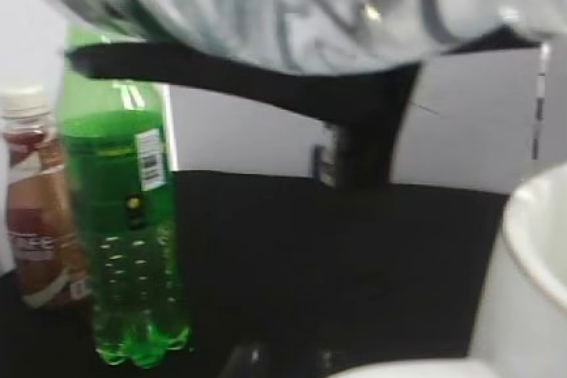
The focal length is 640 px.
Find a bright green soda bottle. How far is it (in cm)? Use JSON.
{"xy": [109, 118], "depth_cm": 35.1}
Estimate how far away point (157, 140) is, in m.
0.367
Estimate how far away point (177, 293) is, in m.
0.409
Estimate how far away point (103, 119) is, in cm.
35.1
